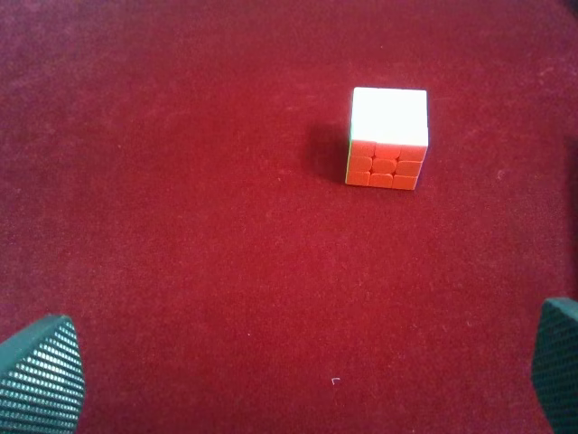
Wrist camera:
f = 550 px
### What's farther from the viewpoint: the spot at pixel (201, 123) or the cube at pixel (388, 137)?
spot at pixel (201, 123)

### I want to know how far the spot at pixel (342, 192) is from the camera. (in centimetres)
44.4

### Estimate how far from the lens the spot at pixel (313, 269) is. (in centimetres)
40.5

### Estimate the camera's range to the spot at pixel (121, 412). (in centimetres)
35.2

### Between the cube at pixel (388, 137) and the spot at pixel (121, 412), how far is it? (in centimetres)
25.8

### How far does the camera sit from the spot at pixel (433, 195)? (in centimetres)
44.0

